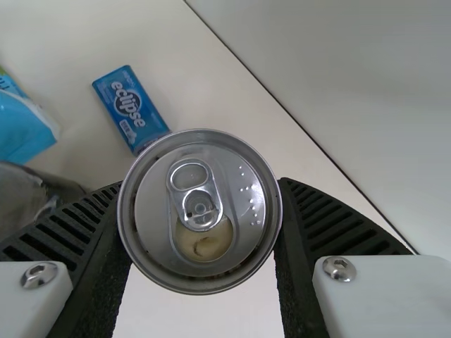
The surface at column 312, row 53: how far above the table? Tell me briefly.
The surface at column 312, row 53 is 2.2 inches above the table.

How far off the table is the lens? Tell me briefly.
The camera is 10.2 inches above the table.

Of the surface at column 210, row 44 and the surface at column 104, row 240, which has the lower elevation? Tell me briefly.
The one that's lower is the surface at column 210, row 44.

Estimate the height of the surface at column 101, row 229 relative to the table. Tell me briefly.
Measured up from the table, the surface at column 101, row 229 is at 6.6 inches.

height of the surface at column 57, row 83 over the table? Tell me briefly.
Relative to the table, the height of the surface at column 57, row 83 is 0.0 inches.

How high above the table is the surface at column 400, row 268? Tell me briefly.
Measured up from the table, the surface at column 400, row 268 is at 7.7 inches.

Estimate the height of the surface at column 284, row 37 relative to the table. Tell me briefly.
Measured up from the table, the surface at column 284, row 37 is at 2.0 inches.

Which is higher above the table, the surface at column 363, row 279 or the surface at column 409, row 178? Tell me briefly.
The one that's higher is the surface at column 363, row 279.

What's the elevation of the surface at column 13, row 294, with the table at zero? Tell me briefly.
Relative to the table, the height of the surface at column 13, row 294 is 7.7 inches.

